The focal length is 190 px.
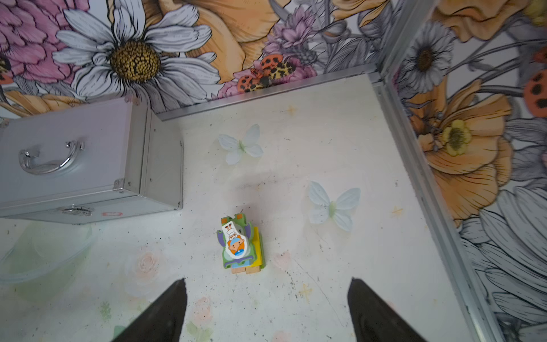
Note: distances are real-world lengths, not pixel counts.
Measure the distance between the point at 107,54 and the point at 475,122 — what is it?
0.673m

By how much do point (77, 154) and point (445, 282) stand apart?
63.8cm

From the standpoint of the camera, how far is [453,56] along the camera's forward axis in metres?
0.341

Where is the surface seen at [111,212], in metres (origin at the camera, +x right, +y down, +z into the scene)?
(-0.308, 0.058, 0.377)

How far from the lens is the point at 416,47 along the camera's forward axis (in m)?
0.413

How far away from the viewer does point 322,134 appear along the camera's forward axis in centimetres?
43.9

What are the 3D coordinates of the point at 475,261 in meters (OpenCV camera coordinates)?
(0.398, 0.143, 0.367)

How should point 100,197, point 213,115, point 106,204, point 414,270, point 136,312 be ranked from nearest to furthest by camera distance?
point 100,197, point 106,204, point 414,270, point 136,312, point 213,115

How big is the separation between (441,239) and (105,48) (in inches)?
28.31

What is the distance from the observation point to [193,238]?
1.323 feet

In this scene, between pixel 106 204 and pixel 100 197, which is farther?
pixel 106 204

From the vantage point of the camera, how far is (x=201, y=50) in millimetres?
393

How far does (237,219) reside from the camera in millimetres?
297

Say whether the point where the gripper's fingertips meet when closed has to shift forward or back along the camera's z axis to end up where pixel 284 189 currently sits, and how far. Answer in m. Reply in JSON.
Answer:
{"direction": "forward", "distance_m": 0.317}

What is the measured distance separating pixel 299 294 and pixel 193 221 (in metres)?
0.254

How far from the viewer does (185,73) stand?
43.4 centimetres

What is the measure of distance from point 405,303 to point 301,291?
0.177 metres

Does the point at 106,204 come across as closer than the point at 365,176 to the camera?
Yes

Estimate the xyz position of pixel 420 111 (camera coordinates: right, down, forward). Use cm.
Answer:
(34.6, -14.7, 43.5)

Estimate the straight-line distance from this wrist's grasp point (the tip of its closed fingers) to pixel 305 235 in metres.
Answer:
0.301

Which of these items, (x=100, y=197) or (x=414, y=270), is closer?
(x=100, y=197)

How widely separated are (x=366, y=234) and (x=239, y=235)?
250 millimetres

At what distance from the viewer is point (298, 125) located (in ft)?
1.482

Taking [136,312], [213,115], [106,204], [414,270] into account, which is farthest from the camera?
[213,115]

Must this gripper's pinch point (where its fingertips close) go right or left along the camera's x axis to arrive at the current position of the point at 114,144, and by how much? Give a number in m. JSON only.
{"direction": "left", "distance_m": 0.236}

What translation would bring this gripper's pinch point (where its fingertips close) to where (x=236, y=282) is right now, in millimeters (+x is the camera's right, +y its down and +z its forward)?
(-60, 133, 277)

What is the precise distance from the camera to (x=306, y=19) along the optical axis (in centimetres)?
37.5
